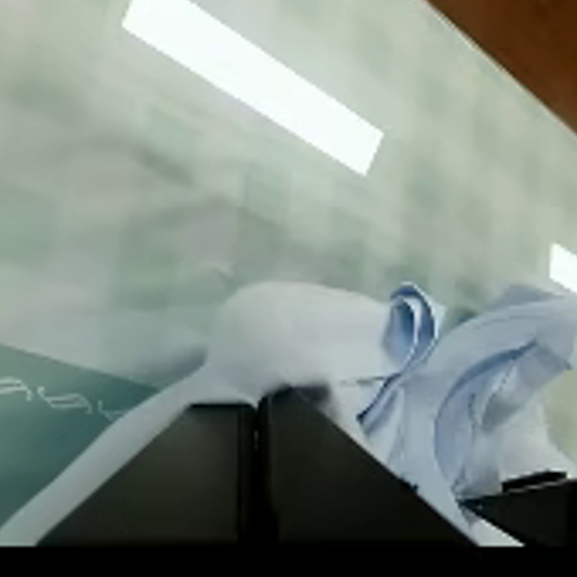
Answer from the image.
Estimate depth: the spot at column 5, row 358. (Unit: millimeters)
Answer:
383 mm
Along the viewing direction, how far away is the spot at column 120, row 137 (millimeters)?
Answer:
444 mm
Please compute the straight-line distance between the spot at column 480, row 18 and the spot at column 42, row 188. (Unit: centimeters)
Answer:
43.7 cm
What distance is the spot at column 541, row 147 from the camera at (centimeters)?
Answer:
78.2 cm
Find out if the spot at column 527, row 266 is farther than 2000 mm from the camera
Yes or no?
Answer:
no
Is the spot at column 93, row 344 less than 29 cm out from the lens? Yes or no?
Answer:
no
